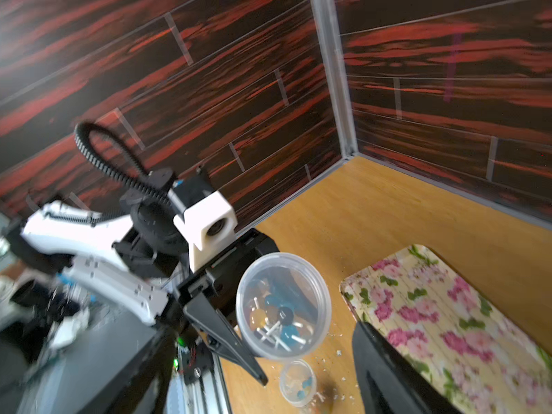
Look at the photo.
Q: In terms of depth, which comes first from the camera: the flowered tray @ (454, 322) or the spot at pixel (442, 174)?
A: the flowered tray @ (454, 322)
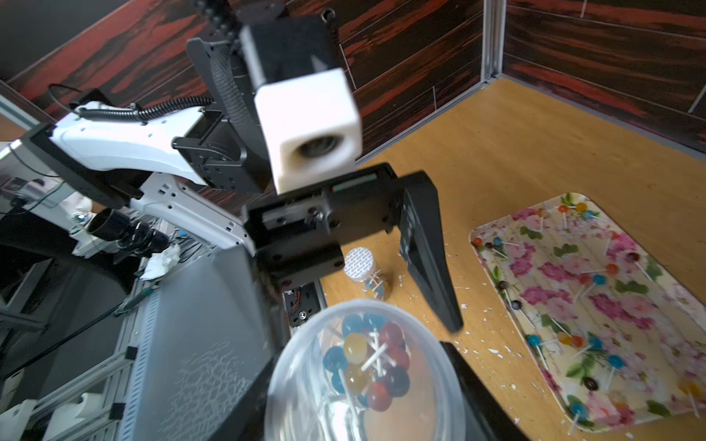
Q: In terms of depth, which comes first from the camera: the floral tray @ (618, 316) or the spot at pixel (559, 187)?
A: the floral tray @ (618, 316)
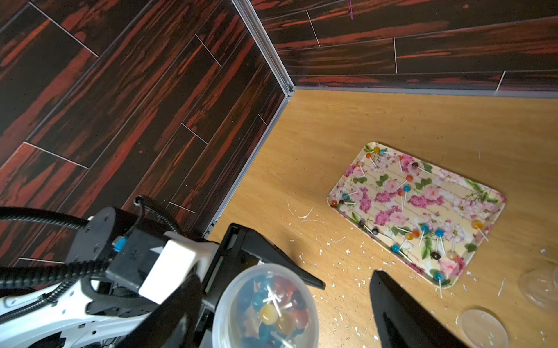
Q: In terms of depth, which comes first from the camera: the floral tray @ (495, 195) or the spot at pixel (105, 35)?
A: the floral tray @ (495, 195)
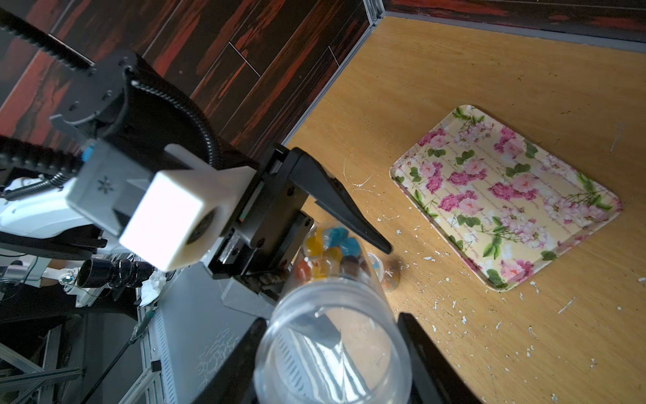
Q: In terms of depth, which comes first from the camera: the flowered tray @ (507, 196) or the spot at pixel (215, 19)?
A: the flowered tray @ (507, 196)
